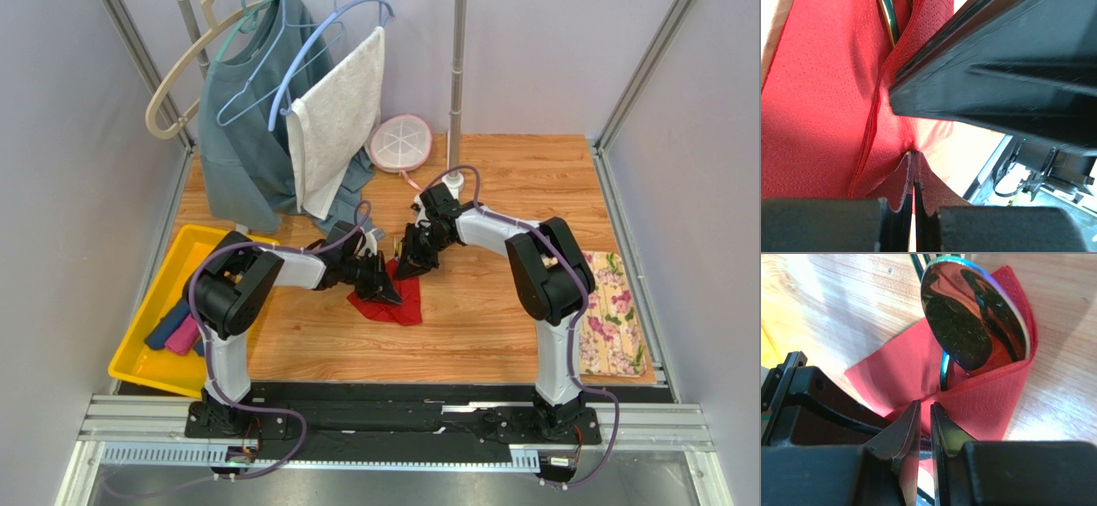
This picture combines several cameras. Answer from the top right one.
* **required lateral move for the napkin at [819, 120]:** left
* **fingertip distance (the slim handle at [889, 21]):** 8 centimeters
